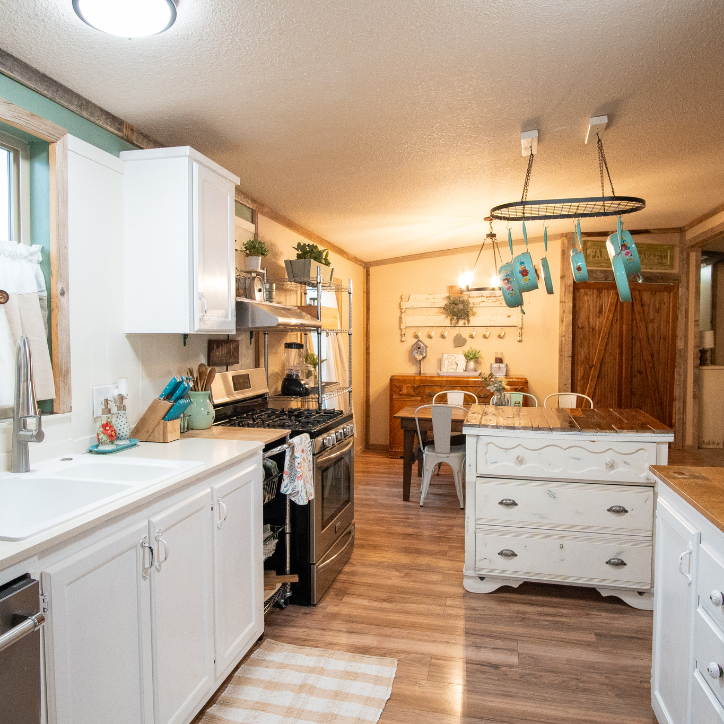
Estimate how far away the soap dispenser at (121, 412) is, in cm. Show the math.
Opposite edges: (119, 379), (122, 440)
Actual size ≈ 25.8 cm
Size in pixels = √((122 − 119)² + (440 − 379)²) = 61 px
Focal length ≈ 550 px
Depth = focal length × actual size ÷ size in pixels = 550 × 25.8 ÷ 61 = 232.6 cm
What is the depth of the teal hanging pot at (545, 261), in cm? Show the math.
Opposite edges: (544, 228), (551, 294)
Actual size ≈ 37.4 cm
Size in pixels = √((551 − 544)² + (294 − 228)²) = 66 px
Depth = focal length × actual size ÷ size in pixels = 550 × 37.4 ÷ 66 = 311.7 cm
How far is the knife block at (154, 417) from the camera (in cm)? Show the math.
Opposite edges: (164, 400), (136, 439)
Actual size ≈ 21.2 cm
Size in pixels = √((164 − 136)² + (439 − 400)²) = 48 px
Depth = focal length × actual size ÷ size in pixels = 550 × 21.2 ÷ 48 = 242.9 cm
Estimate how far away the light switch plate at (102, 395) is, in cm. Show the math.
Opposite edges: (97, 385), (97, 417)
Actual size ≈ 13.4 cm
Size in pixels = 417 − 385 = 32 px
Depth = focal length × actual size ÷ size in pixels = 550 × 13.4 ÷ 32 = 230.3 cm
